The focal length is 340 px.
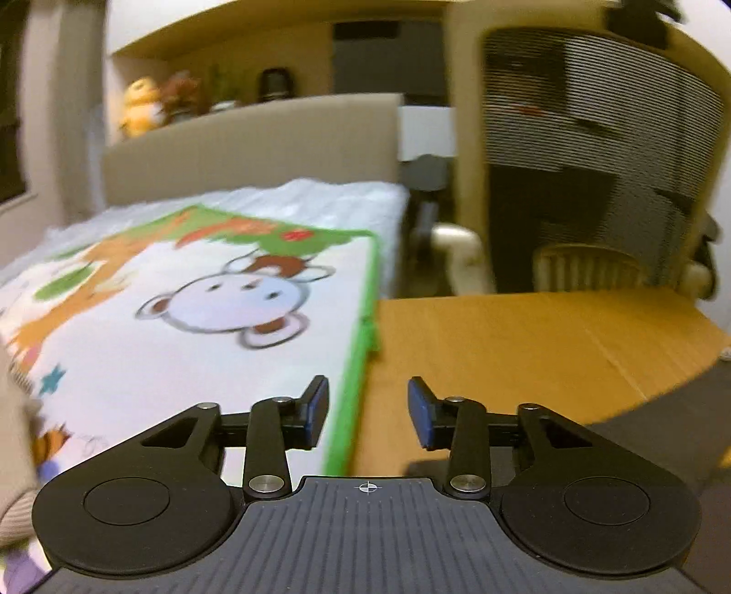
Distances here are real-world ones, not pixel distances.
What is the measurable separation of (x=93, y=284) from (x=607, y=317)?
0.739 meters

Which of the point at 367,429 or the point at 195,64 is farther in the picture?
the point at 195,64

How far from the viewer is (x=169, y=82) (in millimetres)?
1287

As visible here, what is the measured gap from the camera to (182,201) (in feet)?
3.548

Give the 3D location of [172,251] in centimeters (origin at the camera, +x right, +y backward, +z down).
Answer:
(-35.2, -54.0, -9.0)

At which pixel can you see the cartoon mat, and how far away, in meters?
[197, 320], 0.306 meters

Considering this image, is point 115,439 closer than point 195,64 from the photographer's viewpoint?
Yes

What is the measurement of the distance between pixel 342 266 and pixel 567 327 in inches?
11.20

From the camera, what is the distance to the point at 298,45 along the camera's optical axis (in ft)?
4.295

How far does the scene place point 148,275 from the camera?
0.433 m

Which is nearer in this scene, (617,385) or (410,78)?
(617,385)

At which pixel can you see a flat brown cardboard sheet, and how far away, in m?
(525, 347), 0.292 m

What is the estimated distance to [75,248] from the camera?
0.668m

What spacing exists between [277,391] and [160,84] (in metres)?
2.016

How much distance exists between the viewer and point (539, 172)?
39.6 cm

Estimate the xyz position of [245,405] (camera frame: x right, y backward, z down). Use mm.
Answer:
(-81, -210, 69)

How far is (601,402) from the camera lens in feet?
0.716

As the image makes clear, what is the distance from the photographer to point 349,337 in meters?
0.280

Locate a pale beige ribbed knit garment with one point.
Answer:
[16, 457]

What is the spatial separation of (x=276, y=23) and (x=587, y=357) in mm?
1798
